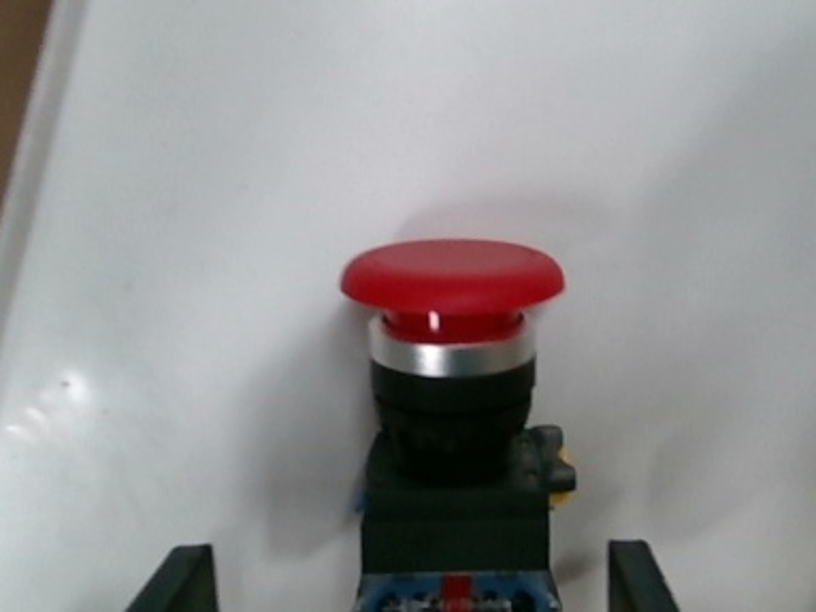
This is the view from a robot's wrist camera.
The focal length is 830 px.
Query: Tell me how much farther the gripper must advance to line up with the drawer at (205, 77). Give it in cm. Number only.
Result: 0.8
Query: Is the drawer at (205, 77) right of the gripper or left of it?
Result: left
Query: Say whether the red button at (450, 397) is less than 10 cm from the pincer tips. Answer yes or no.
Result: yes
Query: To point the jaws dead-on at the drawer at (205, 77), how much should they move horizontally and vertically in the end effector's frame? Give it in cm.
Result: left by 4.0, up by 9.7
